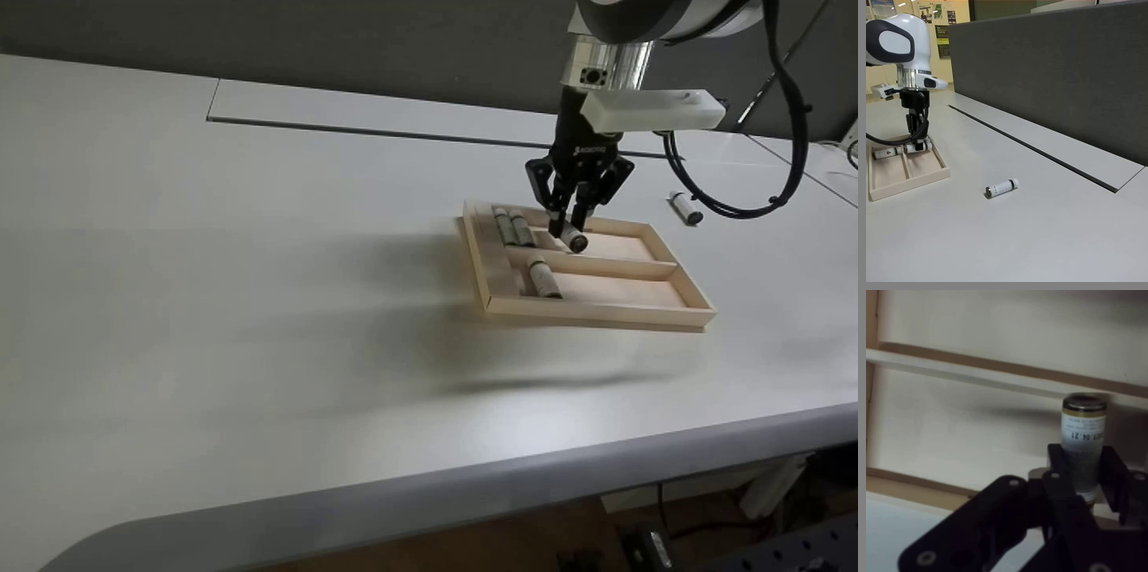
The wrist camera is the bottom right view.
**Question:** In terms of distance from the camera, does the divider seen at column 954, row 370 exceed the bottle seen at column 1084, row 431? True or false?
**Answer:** True.

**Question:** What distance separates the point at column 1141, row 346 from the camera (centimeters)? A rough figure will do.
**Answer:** Roughly 17 centimeters.

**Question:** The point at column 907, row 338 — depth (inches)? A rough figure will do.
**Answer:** Roughly 8 inches.

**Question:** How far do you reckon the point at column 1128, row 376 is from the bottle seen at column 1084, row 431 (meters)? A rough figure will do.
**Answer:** Roughly 0.06 meters.

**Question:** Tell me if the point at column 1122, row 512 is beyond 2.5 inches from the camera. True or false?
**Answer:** True.

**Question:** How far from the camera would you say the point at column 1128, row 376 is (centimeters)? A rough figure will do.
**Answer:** Roughly 18 centimeters.

